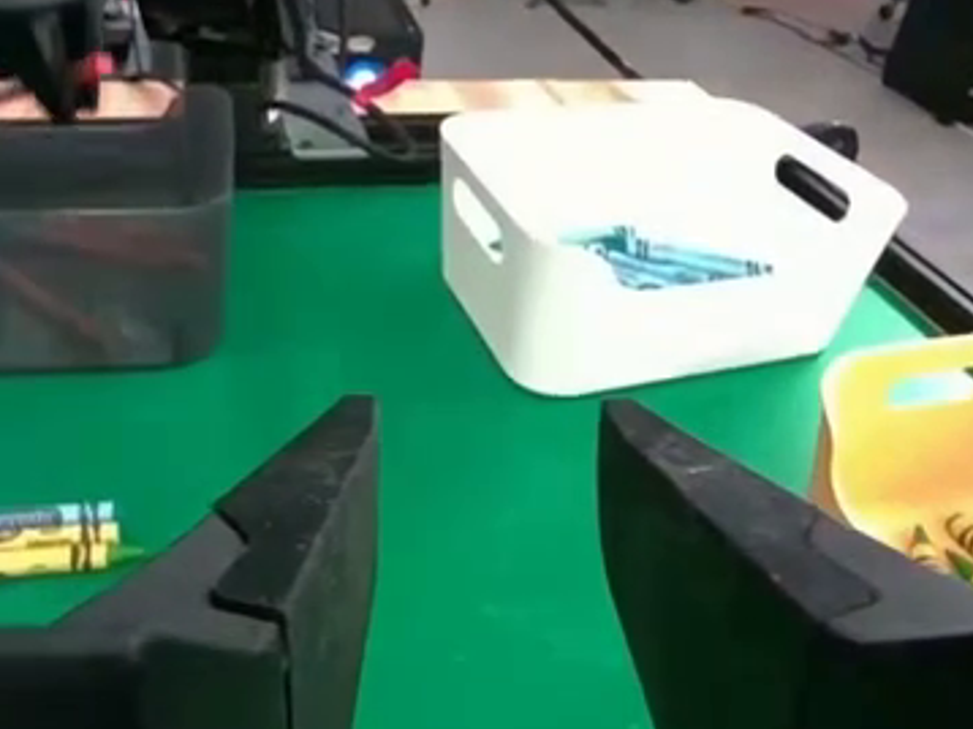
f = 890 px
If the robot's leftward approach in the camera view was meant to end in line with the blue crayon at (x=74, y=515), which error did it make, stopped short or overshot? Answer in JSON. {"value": "stopped short"}
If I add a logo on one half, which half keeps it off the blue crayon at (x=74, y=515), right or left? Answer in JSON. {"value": "right"}
